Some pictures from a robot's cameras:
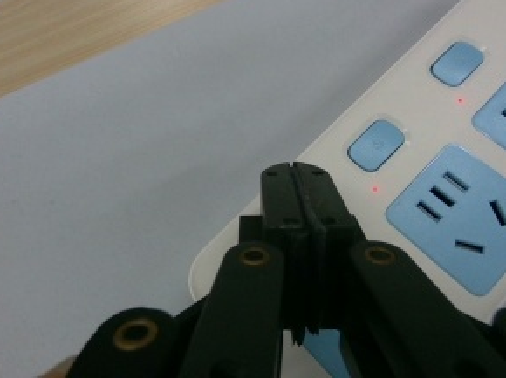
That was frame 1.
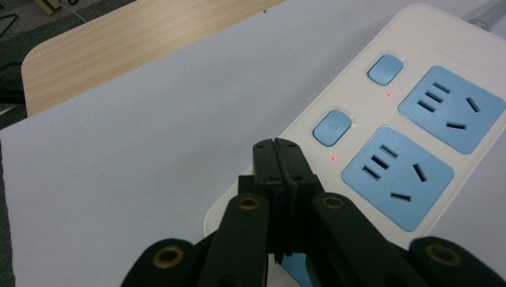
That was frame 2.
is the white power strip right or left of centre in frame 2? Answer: Right
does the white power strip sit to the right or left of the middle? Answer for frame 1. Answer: Right
